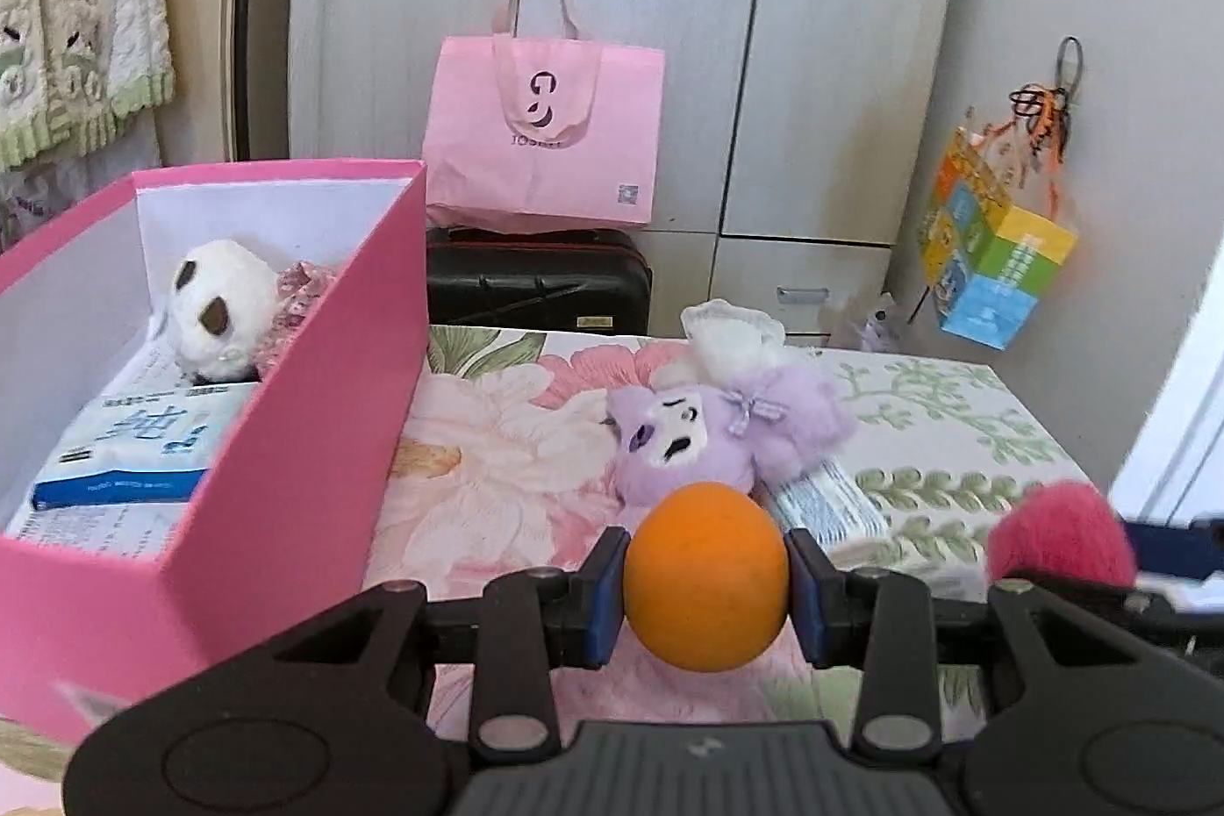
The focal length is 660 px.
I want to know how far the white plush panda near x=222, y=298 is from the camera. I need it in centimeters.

25.9

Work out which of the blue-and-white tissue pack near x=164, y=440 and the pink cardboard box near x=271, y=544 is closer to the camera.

pink cardboard box

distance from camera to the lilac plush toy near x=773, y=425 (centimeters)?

26.2

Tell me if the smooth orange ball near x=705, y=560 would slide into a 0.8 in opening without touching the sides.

No.

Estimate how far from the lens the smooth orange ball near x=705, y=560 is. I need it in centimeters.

12.9

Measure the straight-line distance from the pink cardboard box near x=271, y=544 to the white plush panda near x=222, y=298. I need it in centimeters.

20.0

